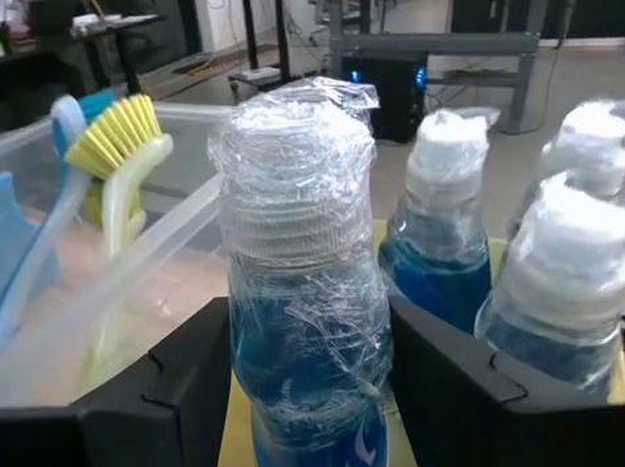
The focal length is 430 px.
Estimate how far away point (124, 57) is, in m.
2.917
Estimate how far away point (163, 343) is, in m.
0.078
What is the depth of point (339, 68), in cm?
270.6
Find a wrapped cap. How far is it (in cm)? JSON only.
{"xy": [296, 180], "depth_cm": 8.0}
